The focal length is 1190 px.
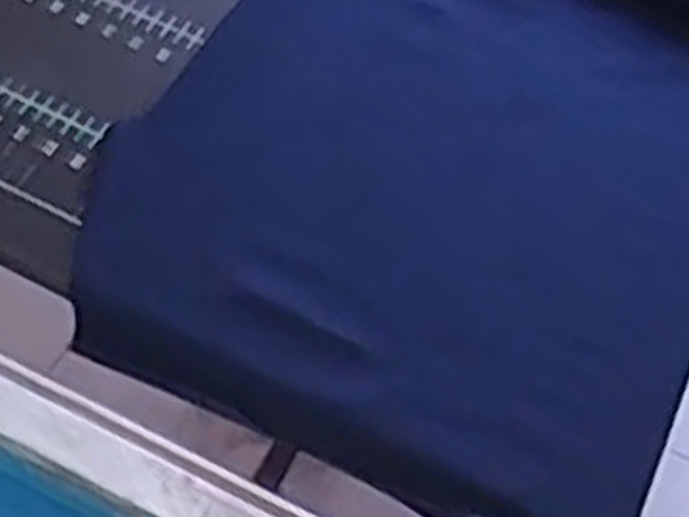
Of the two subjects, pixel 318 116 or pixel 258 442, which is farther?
pixel 318 116

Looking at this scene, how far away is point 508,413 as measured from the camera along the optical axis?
640mm

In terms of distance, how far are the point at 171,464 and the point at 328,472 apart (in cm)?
9.1

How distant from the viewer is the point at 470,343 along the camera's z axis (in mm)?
660

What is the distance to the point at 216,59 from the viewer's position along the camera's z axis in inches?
29.35

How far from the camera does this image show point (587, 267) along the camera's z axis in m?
0.726

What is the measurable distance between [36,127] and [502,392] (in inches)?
12.09

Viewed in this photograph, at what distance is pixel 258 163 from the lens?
0.717 meters

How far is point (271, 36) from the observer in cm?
76.0

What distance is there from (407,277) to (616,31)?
0.772 ft

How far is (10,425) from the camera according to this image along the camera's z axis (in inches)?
22.23

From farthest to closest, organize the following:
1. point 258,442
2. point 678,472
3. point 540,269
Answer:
point 678,472 → point 540,269 → point 258,442

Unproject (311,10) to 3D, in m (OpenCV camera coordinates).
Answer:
(-0.022, -0.161, 0.771)

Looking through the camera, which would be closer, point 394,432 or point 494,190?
point 394,432

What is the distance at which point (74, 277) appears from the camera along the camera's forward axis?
647 mm

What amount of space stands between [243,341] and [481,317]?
134 millimetres

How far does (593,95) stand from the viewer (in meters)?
0.785

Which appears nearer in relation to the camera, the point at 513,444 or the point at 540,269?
the point at 513,444

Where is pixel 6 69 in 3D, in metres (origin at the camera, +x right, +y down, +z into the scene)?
(-0.213, -0.119, 0.731)

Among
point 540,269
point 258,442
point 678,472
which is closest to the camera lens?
point 258,442

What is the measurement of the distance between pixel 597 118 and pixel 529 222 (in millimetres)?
93

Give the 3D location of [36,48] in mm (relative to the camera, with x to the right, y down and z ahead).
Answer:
(-194, -133, 734)

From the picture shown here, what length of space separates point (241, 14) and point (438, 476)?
32.5 centimetres
